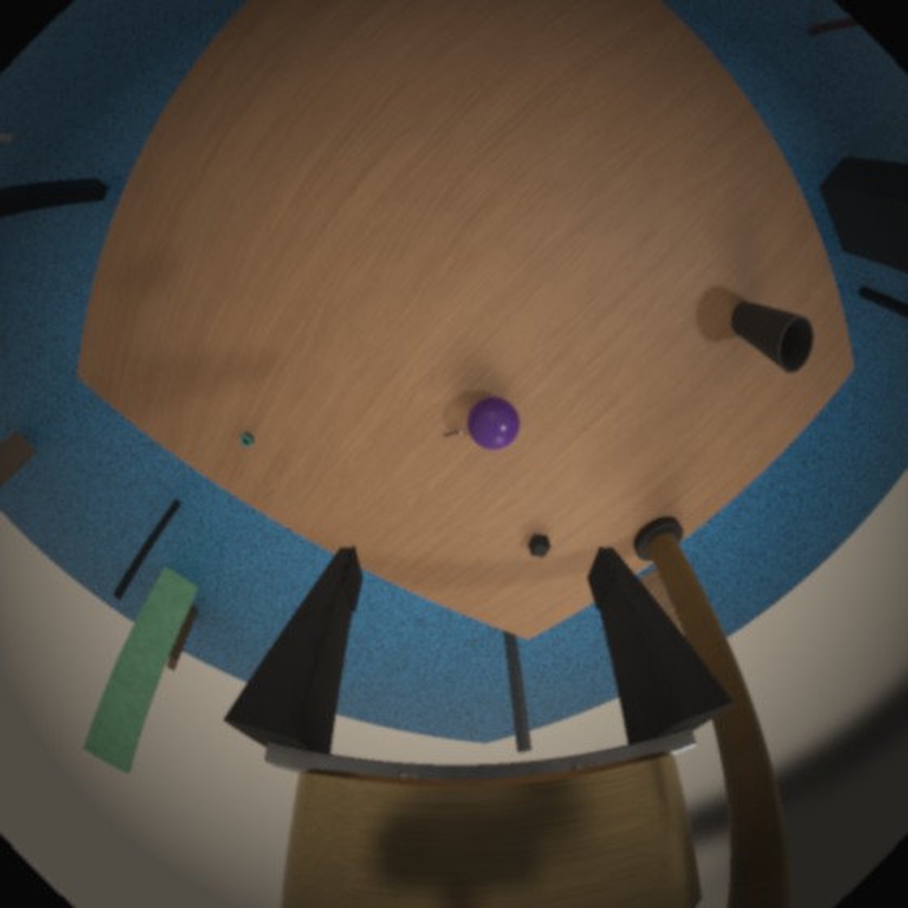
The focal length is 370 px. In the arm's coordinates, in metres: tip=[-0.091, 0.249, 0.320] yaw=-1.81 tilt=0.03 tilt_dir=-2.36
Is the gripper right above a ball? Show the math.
Ball: at (493, 424)
Going straight down, the gripper lands at: (455, 333)
Gap right in the picture ≈ 0.038 m
Gap up in the picture ≈ -0.075 m
Picture right, in the arm's axes = (cos(yaw), sin(yaw)) = (cos(-1.81), sin(-1.81)) = (-0.237, -0.972)
Picture up, in the arm's axes = (-sin(yaw), cos(yaw)) = (0.972, -0.237)
Move = gap right × picture right + gap up × picture up = 0.038 × (-0.237, -0.972) + (-0.075) × (0.972, -0.237) = (-0.082, -0.019) m
Target = tip + move = (-0.091, 0.249) + (-0.082, -0.019) = (-0.173, 0.230) m
Length of the move = √((-0.082)² + (-0.019)²) = 0.084 m
Lined up (within 0.02 m)? 0.084 ≥ 0.02, so no
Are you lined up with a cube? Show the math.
Cube: at (539, 545)
Going straight down, the gripper lands at: (455, 333)
Gap right in the picture ≈ 0.126 m
Gap up in the picture ≈ -0.287 m
Picture right, in the arm's axes = (cos(yaw), sin(yaw)) = (cos(-1.81), sin(-1.81)) = (-0.237, -0.972)
Picture up, in the arm's axes = (-sin(yaw), cos(yaw)) = (0.972, -0.237)
Move = gap right × picture right + gap up × picture up = 0.126 × (-0.237, -0.972) + (-0.287) × (0.972, -0.237) = (-0.309, -0.054) m
Target = tip + move = (-0.091, 0.249) + (-0.309, -0.054) = (-0.400, 0.195) m
Length of the move = √((-0.309)² + (-0.054)²) = 0.314 m
Lined up (within 0.02 m)? 0.314 ≥ 0.02, so no
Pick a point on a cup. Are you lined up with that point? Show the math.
Cup: at (770, 329)
Going straight down, the gripper lands at: (455, 333)
Gap right in the picture ≈ 0.331 m
Gap up in the picture ≈ 0.064 m
Picture right, in the arm's axes = (cos(yaw), sin(yaw)) = (cos(-1.81), sin(-1.81)) = (-0.237, -0.972)
Picture up, in the arm's axes = (-sin(yaw), cos(yaw)) = (0.972, -0.237)
Move = gap right × picture right + gap up × picture up = 0.331 × (-0.237, -0.972) + 0.064 × (0.972, -0.237) = (-0.016, -0.337) m
Target = tip + move = (-0.091, 0.249) + (-0.016, -0.337) = (-0.107, -0.088) m
Length of the move = √((-0.016)² + (-0.337)²) = 0.337 m
Lined up (within 0.02 m)? 0.337 ≥ 0.02, so no
